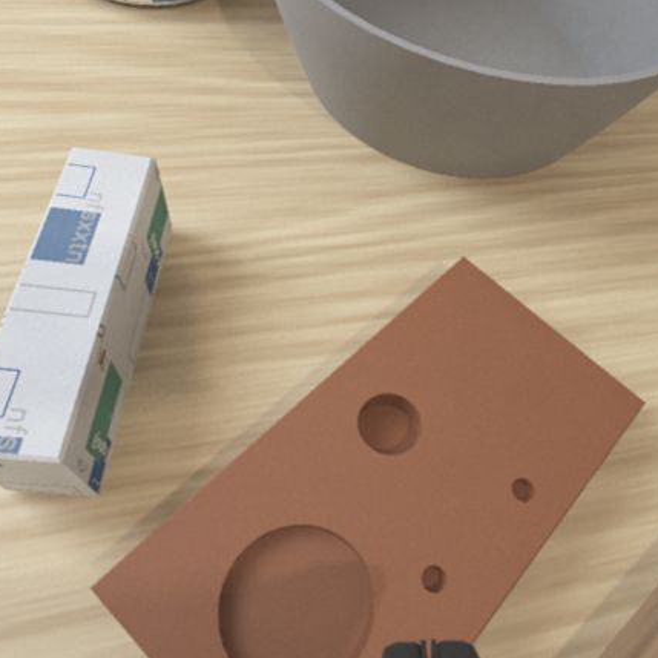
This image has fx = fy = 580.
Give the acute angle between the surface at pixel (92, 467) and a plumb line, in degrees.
0°
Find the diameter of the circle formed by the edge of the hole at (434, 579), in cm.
0.5 centimeters
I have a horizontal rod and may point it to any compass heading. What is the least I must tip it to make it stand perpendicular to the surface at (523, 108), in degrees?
17°
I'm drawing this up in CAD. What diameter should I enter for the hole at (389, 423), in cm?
1.5 centimeters
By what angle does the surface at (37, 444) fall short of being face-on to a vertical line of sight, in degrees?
0°
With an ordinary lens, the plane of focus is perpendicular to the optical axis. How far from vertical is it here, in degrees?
60°
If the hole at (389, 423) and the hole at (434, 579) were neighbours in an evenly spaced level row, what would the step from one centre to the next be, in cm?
3.4 centimeters
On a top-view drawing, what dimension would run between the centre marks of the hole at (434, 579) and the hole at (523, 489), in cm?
2.8 centimeters
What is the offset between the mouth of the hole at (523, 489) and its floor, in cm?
0.3 centimeters
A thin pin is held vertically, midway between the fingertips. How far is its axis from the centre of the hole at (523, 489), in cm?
4.3 centimeters
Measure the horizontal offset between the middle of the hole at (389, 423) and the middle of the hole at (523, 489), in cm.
3.3 centimeters
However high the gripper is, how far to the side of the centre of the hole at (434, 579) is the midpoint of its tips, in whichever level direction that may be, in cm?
1.5 centimeters
